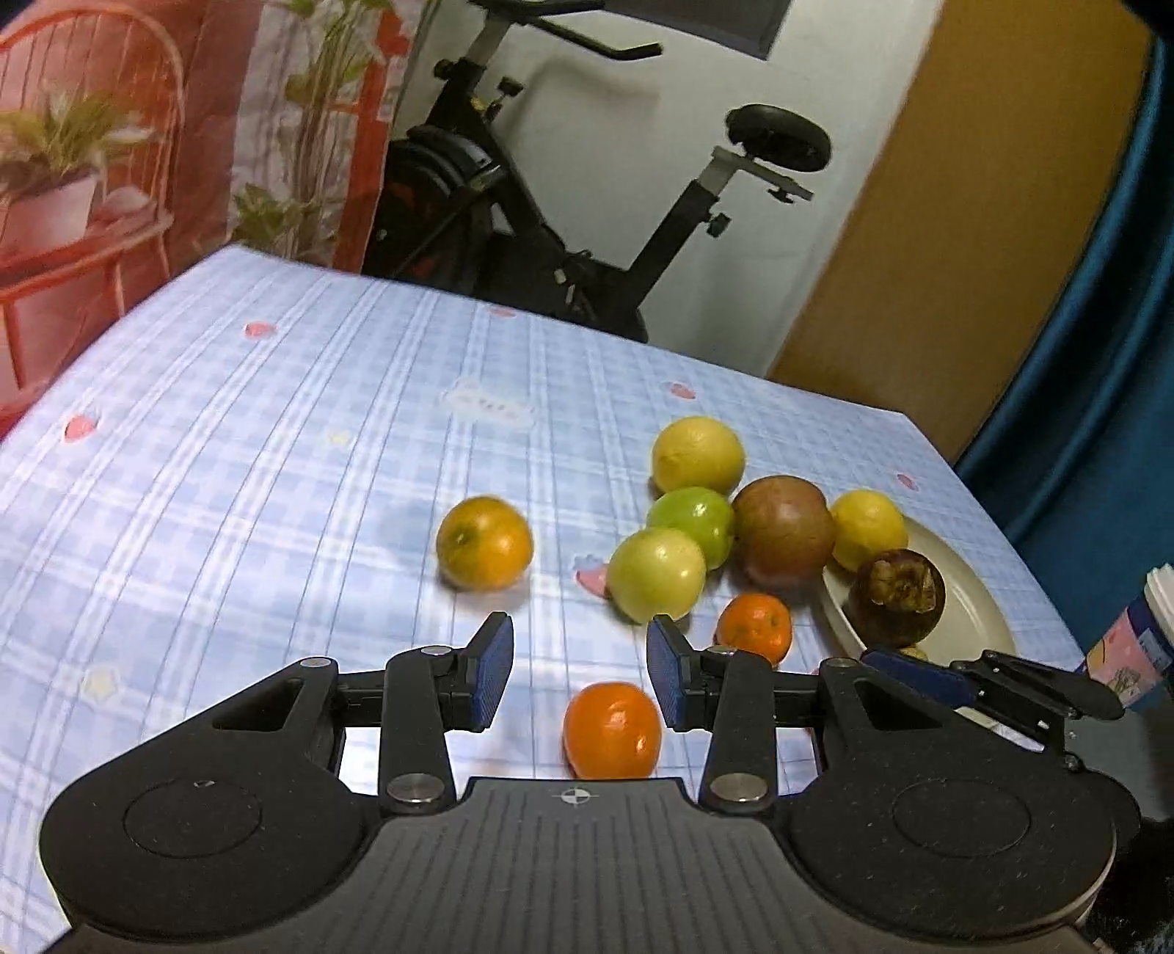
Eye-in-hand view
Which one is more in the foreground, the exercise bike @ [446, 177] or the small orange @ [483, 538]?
small orange

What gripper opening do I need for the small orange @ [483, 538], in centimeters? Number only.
4.1

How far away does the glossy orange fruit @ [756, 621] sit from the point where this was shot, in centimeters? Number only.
24.3

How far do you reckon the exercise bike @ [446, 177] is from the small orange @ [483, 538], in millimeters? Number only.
1059

